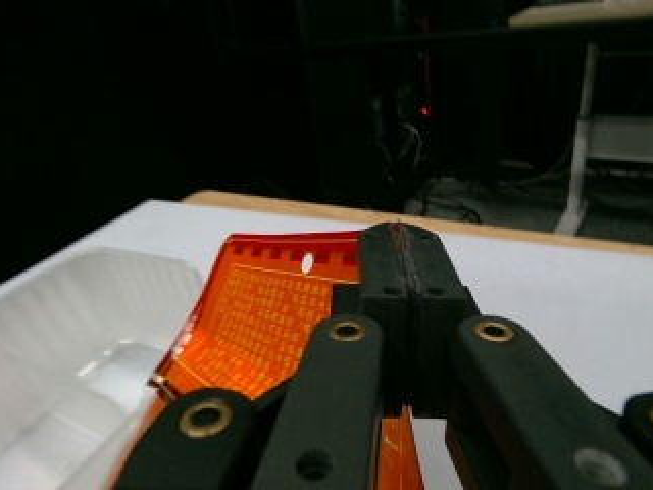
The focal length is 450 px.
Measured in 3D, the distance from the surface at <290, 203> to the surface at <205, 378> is 0.440m.
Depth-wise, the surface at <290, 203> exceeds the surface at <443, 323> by 0.546m.
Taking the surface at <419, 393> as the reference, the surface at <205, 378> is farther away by 0.119m.
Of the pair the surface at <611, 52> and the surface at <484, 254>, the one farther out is the surface at <611, 52>.
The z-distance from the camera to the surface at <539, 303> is 0.333m.
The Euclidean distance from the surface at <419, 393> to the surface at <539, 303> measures 0.291m.
